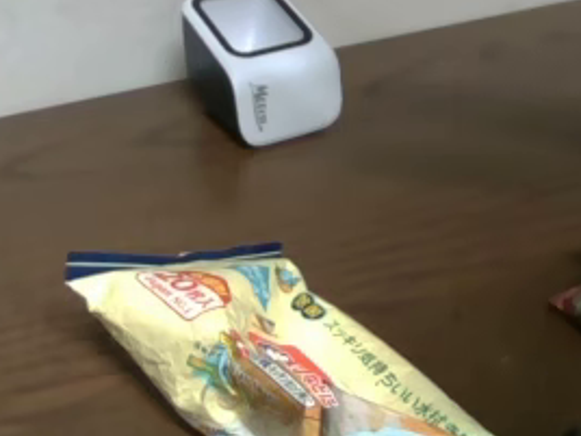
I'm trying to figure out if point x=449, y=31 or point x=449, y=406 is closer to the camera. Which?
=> Point x=449, y=406.
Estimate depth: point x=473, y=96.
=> 59.2 centimeters.
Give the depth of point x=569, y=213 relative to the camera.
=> 44.9 centimeters.
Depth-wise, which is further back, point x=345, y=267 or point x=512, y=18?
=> Point x=512, y=18.
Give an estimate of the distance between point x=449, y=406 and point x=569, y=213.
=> 21.0 centimeters.
